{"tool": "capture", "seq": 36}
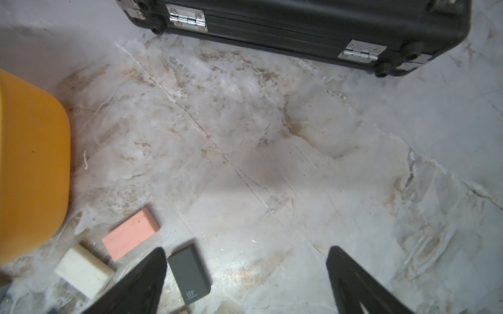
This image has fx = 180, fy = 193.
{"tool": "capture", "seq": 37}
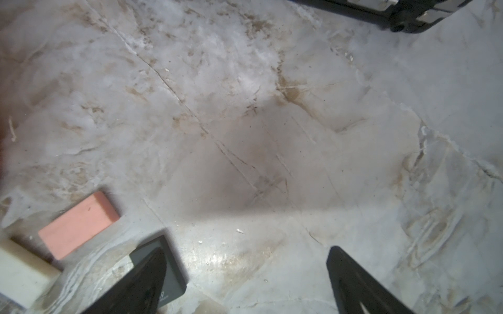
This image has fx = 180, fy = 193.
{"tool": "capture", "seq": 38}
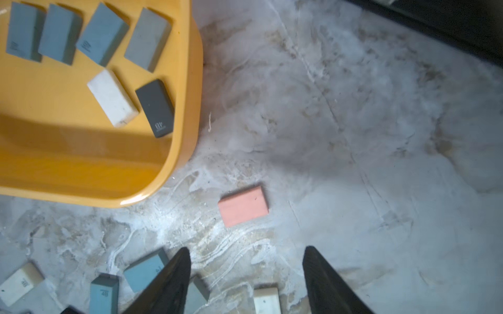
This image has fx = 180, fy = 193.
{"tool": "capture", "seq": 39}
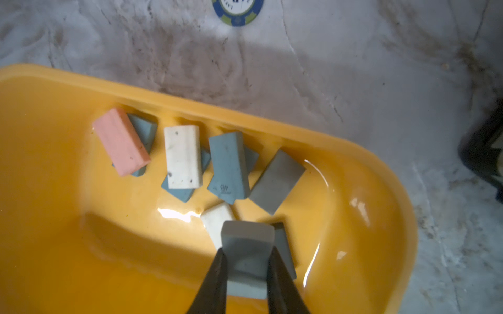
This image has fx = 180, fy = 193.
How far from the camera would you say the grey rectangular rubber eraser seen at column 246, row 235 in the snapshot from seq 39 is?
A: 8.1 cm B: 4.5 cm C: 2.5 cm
A: 8.1 cm
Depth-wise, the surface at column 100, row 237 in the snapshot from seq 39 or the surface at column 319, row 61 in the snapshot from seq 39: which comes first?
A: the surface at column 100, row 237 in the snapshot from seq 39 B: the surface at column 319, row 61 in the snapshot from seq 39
B: the surface at column 319, row 61 in the snapshot from seq 39
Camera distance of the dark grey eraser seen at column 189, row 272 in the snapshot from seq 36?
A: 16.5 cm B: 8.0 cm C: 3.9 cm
A: 16.5 cm
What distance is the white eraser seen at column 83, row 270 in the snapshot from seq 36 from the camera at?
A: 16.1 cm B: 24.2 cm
A: 16.1 cm
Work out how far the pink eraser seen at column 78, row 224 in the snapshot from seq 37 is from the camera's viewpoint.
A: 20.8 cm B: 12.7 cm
B: 12.7 cm
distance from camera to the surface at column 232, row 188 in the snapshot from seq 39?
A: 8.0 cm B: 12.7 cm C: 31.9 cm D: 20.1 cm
B: 12.7 cm
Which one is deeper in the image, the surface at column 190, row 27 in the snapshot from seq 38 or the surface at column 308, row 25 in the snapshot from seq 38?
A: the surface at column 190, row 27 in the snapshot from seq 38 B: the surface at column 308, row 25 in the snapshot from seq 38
B: the surface at column 308, row 25 in the snapshot from seq 38
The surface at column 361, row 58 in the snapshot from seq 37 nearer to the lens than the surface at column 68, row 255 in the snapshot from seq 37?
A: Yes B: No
B: No
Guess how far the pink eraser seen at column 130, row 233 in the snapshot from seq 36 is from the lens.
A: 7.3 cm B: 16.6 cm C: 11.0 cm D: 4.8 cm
B: 16.6 cm
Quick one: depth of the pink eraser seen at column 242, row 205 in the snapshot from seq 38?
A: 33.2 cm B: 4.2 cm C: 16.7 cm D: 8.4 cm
C: 16.7 cm
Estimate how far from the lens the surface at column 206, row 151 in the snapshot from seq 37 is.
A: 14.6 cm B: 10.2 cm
A: 14.6 cm
